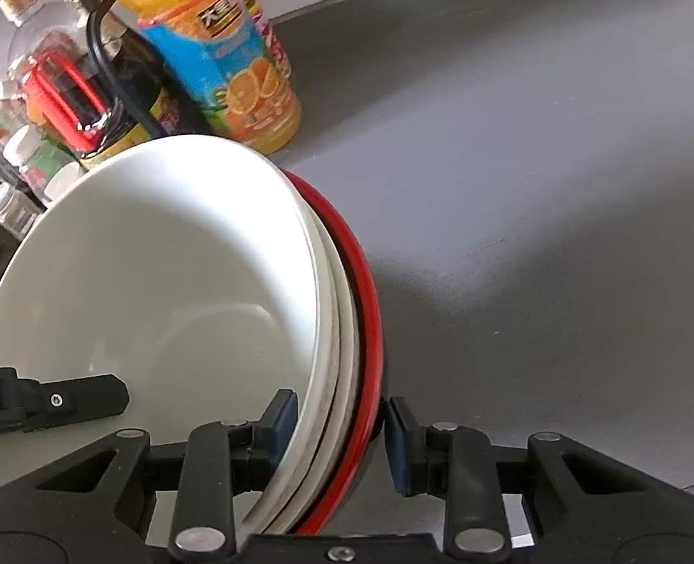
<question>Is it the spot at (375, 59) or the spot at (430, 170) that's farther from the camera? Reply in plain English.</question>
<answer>The more distant is the spot at (375, 59).</answer>
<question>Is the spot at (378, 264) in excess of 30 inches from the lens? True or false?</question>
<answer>False.</answer>
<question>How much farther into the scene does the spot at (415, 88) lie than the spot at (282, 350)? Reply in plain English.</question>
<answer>Approximately 9.4 inches.</answer>
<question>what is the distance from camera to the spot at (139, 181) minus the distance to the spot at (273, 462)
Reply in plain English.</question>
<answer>Depth difference is 2.4 inches.</answer>
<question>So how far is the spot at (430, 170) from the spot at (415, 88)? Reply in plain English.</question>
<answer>Just about 4.2 inches.</answer>
